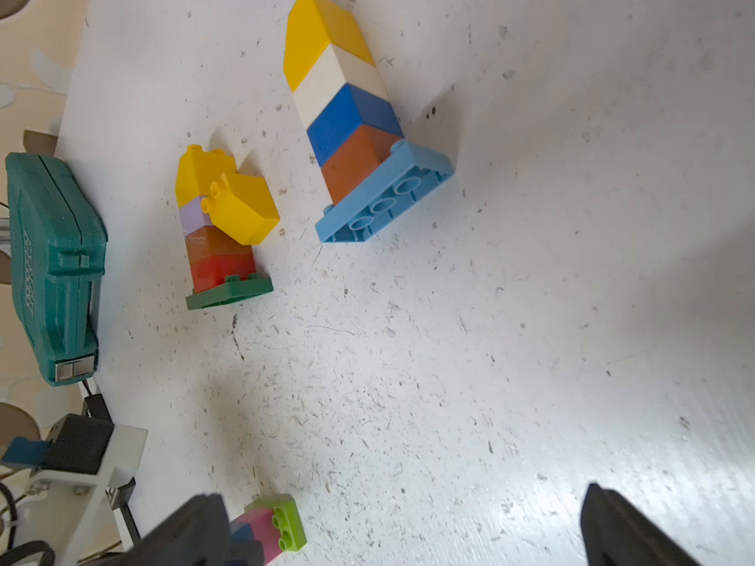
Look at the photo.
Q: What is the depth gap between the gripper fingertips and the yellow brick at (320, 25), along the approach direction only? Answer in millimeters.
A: Looks like 136 mm.
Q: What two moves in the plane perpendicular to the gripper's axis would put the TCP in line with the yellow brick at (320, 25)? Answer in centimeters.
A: It's 3.6 cm left and 11.9 cm up.
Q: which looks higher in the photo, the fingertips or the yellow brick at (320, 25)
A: In the photo, the yellow brick at (320, 25) appears higher than the fingertips.
